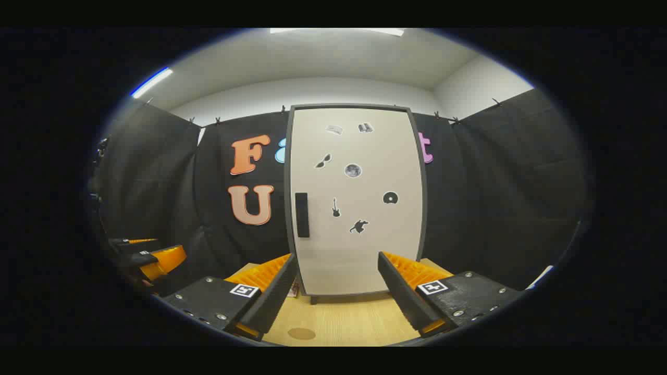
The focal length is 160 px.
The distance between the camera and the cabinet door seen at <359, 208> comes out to 42.2 cm.
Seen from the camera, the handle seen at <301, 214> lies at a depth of 41.3 cm.
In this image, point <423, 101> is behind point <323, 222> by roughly 63.0 cm.
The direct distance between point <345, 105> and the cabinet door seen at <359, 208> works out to 36.2 cm.
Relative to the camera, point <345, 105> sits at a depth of 40.5 cm.
